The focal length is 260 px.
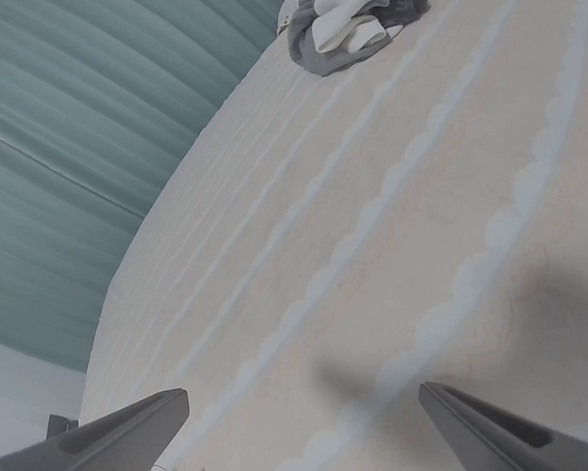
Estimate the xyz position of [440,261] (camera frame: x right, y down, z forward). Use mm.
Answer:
(71, 12, 114)

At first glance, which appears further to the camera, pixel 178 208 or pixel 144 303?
pixel 178 208

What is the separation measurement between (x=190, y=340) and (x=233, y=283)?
84 mm

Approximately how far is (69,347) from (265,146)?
93.71 inches

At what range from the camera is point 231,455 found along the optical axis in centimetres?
13.7

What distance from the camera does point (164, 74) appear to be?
117.2 centimetres

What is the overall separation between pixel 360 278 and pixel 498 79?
0.553ft

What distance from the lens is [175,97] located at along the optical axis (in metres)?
1.25

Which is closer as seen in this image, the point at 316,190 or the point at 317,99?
the point at 316,190

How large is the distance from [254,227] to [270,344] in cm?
12.7

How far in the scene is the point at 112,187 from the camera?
1307mm

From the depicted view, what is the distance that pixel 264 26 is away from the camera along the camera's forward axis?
4.077ft

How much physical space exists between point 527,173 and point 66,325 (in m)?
2.42

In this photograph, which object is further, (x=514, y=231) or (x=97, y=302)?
(x=97, y=302)

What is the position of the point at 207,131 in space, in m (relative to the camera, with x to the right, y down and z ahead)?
(-0.330, -0.403, 0.940)

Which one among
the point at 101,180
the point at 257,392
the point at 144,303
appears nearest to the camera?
the point at 257,392

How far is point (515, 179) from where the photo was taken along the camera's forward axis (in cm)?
10.2

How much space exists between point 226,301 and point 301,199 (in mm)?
117

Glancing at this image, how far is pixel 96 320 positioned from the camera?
159.5cm

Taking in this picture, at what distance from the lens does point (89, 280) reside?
4.797ft

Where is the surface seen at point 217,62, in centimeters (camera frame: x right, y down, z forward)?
(-41.4, -95.1, 125.1)

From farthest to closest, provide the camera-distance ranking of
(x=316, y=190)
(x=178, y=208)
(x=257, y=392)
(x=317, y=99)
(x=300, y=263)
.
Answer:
1. (x=178, y=208)
2. (x=317, y=99)
3. (x=316, y=190)
4. (x=300, y=263)
5. (x=257, y=392)

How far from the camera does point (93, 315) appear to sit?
1.57 m
